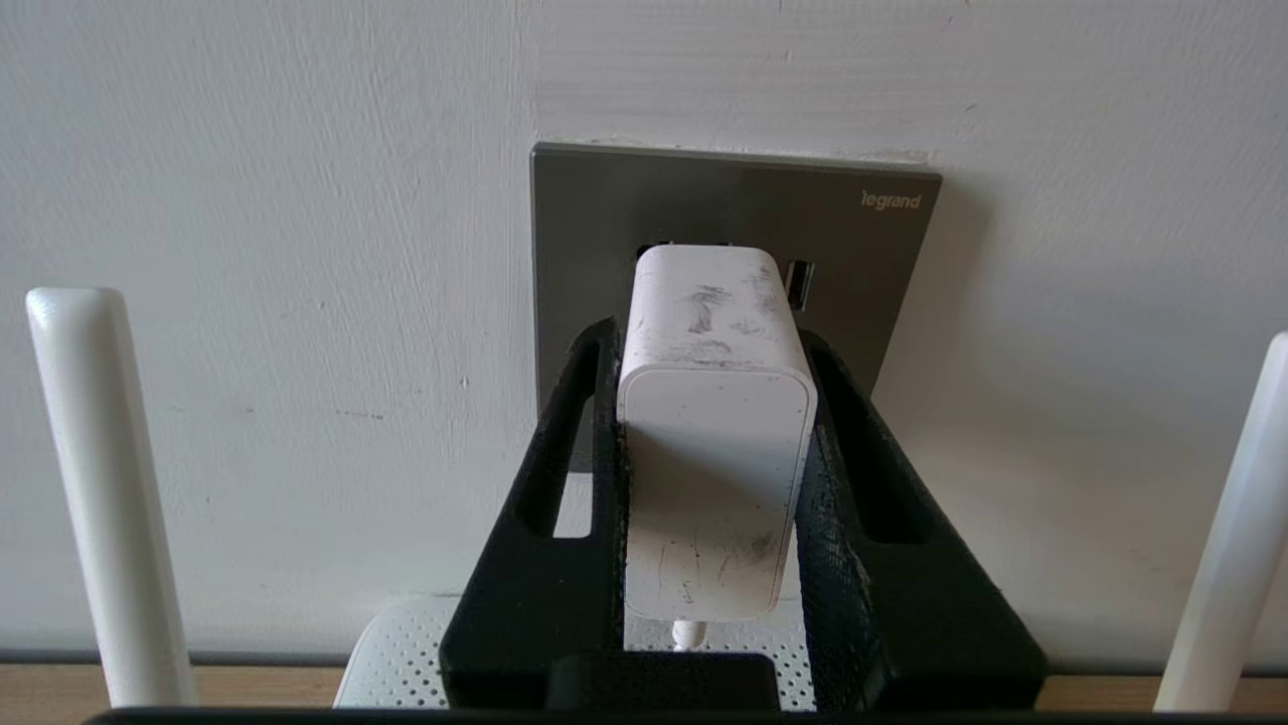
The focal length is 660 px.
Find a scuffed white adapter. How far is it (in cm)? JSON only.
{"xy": [716, 403], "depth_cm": 9.7}
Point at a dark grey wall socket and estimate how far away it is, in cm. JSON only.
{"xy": [625, 212], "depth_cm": 14.3}
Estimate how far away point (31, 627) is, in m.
0.23
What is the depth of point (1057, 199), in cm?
15.8
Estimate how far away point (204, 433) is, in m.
0.19
